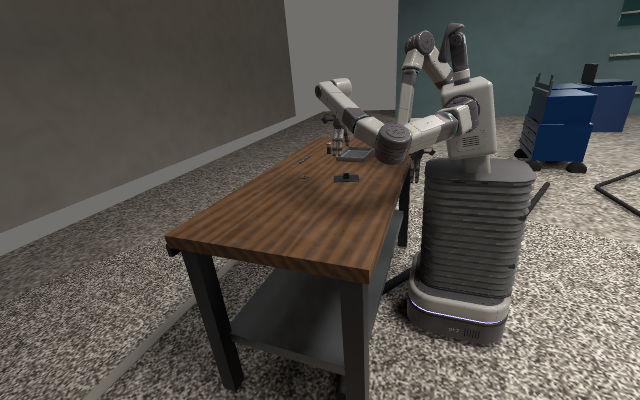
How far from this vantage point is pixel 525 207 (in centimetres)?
124.7

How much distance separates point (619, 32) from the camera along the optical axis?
5588 millimetres

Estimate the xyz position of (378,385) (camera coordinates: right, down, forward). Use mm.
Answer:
(266, 845, 1360)

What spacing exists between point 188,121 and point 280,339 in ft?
16.580

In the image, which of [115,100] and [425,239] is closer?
[425,239]

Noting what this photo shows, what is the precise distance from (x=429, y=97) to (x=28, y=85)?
7111 millimetres

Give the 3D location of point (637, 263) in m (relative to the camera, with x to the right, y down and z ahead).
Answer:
(2.099, 0.420, 1.974)

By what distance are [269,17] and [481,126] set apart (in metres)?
7.845

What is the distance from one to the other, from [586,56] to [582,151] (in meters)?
4.086

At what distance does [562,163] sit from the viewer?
3.766 metres

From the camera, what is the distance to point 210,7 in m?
5.598

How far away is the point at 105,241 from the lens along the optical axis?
279.6 centimetres

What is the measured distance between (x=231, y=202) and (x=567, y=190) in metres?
3.414

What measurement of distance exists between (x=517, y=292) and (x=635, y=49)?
693.3 cm

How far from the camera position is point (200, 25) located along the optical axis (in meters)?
5.409

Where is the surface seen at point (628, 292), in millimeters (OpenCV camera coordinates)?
(1811, 543, 1752)

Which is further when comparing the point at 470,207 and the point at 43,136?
the point at 43,136

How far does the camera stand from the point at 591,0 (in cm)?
554.9

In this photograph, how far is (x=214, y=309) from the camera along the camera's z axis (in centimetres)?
117.3

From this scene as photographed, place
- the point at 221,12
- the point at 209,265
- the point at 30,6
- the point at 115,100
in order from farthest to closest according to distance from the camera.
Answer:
the point at 221,12
the point at 115,100
the point at 30,6
the point at 209,265

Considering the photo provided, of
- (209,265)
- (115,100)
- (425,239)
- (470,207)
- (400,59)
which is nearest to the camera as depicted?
(209,265)

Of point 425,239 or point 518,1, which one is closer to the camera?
point 425,239

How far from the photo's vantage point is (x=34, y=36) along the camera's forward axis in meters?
3.254
